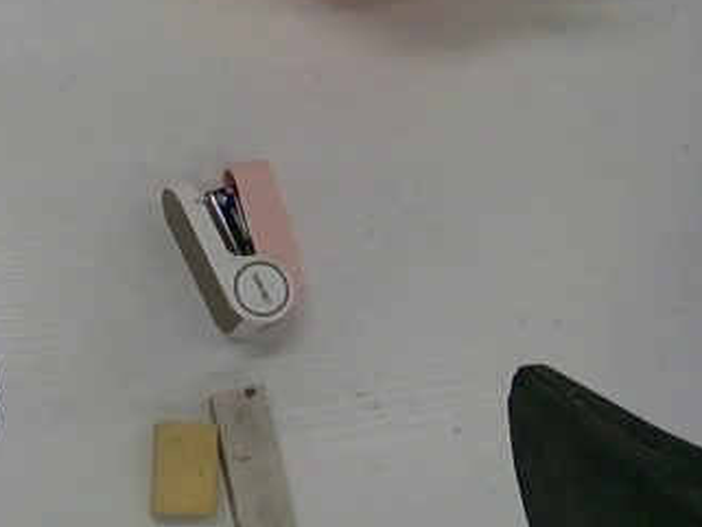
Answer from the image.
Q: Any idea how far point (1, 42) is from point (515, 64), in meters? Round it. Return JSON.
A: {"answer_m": 0.23}
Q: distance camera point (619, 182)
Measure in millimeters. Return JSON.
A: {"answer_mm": 413}
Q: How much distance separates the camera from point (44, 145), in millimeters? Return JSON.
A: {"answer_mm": 320}
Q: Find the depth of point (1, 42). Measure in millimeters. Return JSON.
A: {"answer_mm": 327}
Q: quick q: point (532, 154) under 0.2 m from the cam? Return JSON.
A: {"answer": false}
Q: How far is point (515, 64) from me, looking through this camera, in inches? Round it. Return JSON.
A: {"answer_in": 16}
